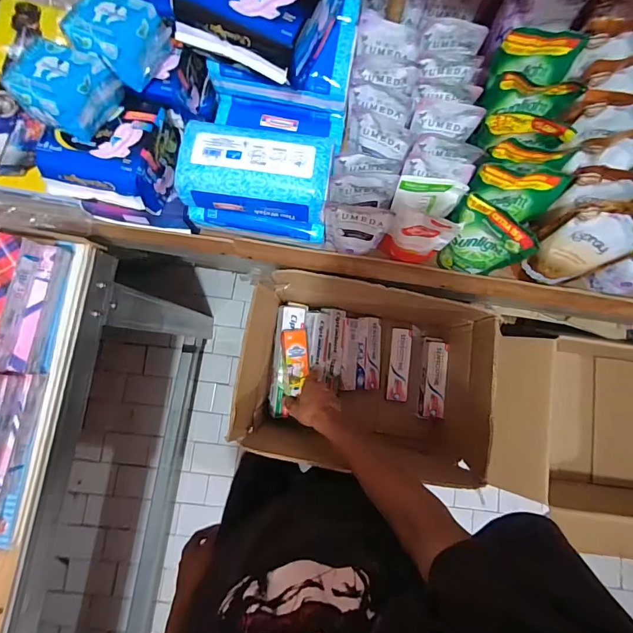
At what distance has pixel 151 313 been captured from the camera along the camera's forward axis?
85.9cm

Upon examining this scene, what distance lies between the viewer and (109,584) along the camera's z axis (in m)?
1.318

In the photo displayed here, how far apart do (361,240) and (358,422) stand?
1.770 feet

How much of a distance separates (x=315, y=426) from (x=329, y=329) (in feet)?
0.857

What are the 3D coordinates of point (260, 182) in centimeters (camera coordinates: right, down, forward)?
(-6.8, -16.6, 48.2)

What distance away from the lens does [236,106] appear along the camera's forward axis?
22.84 inches

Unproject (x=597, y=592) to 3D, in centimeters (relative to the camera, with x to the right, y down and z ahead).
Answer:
(19.3, 18.9, 27.1)

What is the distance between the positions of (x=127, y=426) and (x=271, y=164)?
117.4 cm

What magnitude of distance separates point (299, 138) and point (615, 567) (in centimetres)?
165.7

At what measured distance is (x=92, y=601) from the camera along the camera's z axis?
51.26 inches

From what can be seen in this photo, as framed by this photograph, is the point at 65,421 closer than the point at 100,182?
No

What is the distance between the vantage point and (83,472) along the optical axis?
130.6 centimetres

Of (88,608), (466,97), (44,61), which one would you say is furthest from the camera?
(88,608)

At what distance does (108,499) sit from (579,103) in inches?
62.05

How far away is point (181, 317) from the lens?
1.042 metres

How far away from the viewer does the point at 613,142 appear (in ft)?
1.484

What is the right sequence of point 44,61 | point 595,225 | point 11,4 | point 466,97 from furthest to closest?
1. point 11,4
2. point 466,97
3. point 595,225
4. point 44,61

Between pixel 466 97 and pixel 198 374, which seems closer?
pixel 466 97

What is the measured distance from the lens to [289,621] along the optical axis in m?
0.335

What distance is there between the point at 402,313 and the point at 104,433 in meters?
1.073

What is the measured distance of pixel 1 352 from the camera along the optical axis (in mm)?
530

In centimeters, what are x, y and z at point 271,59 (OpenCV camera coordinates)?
(-5.2, -29.8, 44.4)

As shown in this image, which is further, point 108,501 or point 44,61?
point 108,501
